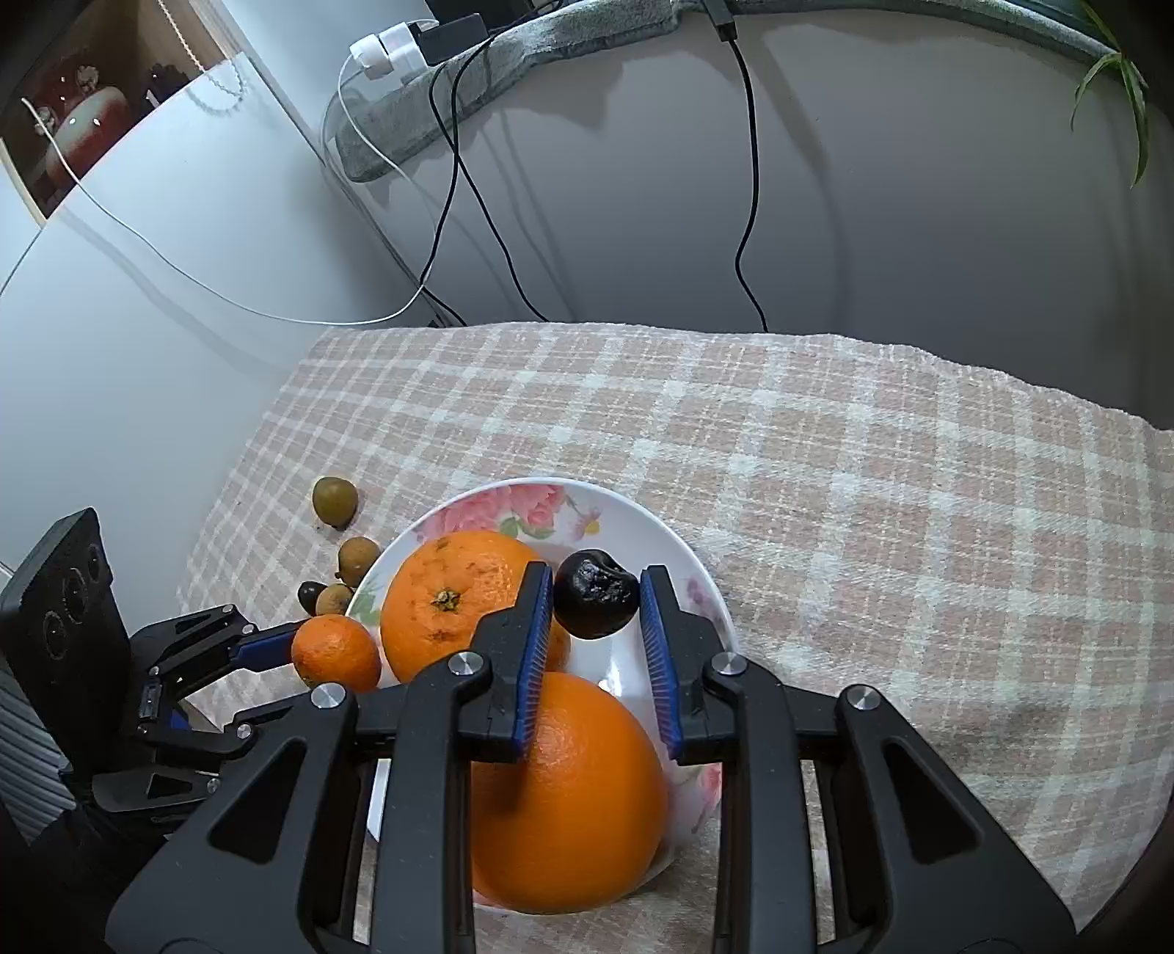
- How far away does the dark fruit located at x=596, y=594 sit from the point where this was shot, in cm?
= 11.7
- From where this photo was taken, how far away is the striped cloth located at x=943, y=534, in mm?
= 142
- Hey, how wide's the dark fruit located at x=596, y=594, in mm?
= 24
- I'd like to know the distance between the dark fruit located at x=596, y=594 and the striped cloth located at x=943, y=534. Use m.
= 0.145
